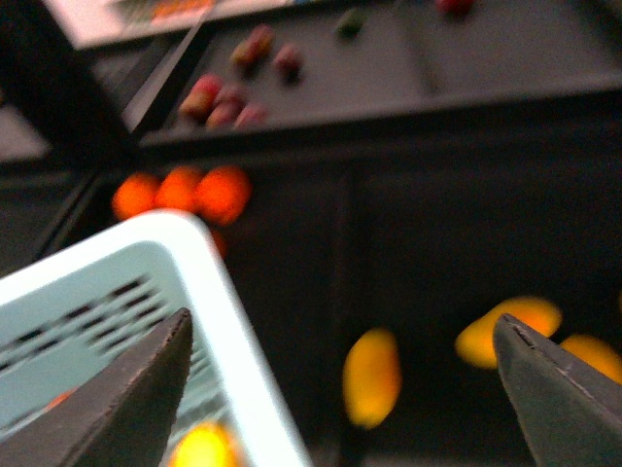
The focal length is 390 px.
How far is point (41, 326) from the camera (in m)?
0.227
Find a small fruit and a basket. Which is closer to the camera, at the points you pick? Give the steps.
Small fruit: pixel (372, 374), depth ~ 49.3 cm
Basket: pixel (74, 308), depth ~ 22.7 cm
Comparison: 22.7 < 49.3
Answer: basket
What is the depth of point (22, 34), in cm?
70.3
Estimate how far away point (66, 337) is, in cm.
24.5
